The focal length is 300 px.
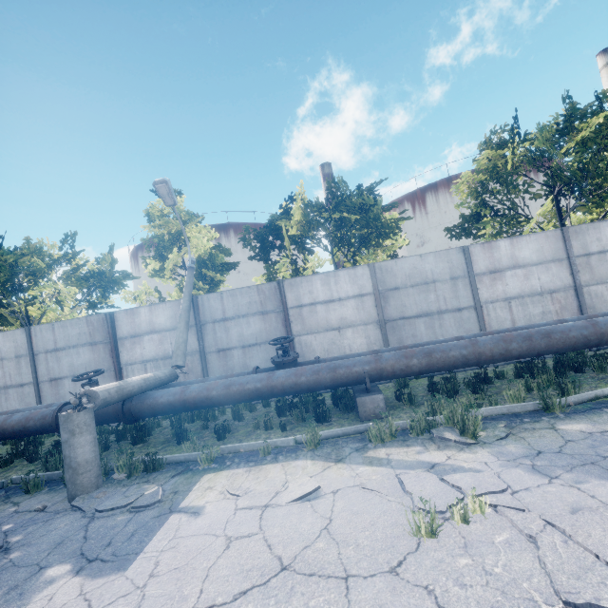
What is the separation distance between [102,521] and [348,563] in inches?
142

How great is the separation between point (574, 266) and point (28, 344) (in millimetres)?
17434

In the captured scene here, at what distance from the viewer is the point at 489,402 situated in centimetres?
590

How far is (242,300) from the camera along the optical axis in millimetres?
9844

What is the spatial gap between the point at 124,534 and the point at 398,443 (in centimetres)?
408

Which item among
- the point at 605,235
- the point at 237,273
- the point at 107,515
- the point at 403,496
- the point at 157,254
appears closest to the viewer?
the point at 403,496

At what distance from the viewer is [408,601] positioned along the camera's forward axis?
2324 millimetres

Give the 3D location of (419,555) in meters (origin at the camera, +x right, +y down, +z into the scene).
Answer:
(1.04, 2.26, 2.74)

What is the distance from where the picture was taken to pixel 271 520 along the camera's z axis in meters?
3.62

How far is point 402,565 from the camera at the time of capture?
2.66 metres

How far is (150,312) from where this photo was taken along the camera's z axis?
10070 mm

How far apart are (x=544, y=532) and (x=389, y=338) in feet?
22.2

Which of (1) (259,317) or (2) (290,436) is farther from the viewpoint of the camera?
(1) (259,317)

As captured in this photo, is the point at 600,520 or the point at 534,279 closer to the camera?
the point at 600,520

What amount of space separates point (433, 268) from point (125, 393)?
8777mm

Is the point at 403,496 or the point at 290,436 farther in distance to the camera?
the point at 290,436

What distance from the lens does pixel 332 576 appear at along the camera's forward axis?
267 centimetres

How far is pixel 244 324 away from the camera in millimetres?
9797

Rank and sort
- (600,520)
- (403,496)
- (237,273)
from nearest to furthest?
(600,520) < (403,496) < (237,273)

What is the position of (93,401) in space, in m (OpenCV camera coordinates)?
(-3.82, 1.77, 5.52)

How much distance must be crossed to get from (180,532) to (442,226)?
80.7 meters

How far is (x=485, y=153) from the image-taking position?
11.8 meters

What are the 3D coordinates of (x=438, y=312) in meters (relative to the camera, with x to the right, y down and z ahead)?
(4.12, 0.25, 9.31)
